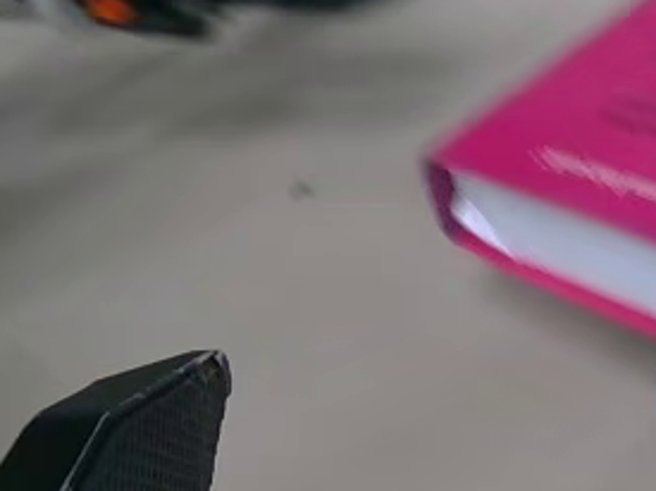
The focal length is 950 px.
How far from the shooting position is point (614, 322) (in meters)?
0.249

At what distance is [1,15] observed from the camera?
377 millimetres

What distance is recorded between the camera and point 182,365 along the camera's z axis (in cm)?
9.6

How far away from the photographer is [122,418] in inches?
3.07

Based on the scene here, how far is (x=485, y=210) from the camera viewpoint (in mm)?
231

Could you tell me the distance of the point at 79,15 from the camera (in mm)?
353

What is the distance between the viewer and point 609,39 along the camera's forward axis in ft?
0.848
